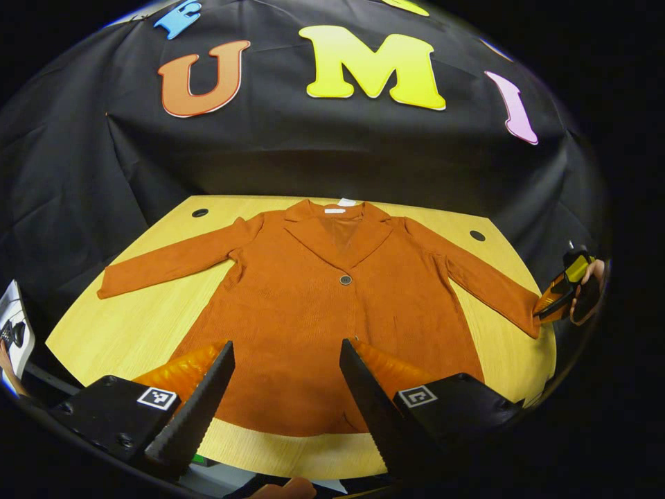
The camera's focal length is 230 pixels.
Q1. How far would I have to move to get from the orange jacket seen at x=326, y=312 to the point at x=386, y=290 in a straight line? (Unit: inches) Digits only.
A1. 4.4

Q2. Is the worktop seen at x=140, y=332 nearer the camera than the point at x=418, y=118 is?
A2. Yes

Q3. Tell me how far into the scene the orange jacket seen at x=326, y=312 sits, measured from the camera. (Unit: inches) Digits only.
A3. 12.9

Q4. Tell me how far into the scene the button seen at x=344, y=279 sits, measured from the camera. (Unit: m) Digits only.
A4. 0.386

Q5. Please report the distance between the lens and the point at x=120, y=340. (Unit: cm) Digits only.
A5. 21.0

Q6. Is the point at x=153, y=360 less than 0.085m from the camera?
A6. No

